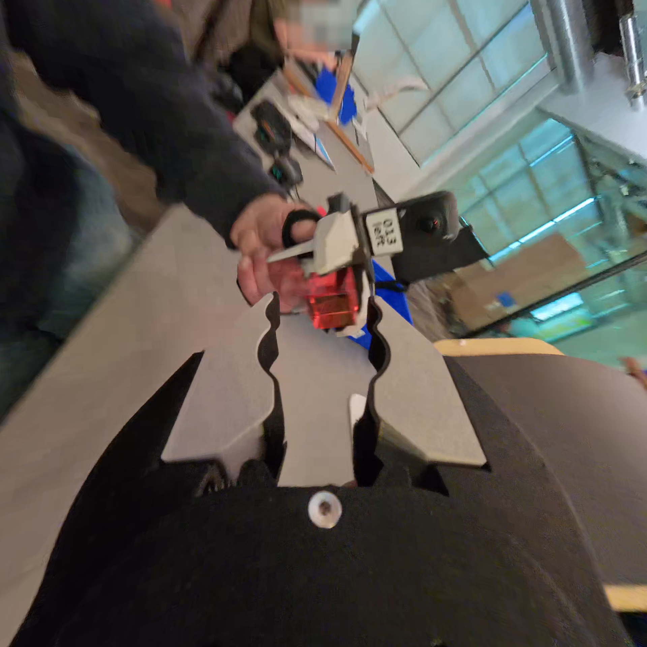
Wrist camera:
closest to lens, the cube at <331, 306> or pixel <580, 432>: the cube at <331, 306>
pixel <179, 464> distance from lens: 60 mm
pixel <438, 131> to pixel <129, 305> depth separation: 4211 mm
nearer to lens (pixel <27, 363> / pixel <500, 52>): pixel <27, 363>
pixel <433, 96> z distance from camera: 4214 mm
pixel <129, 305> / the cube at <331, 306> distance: 291 mm
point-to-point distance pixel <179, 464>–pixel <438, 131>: 5857 mm
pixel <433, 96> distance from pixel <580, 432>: 5475 mm
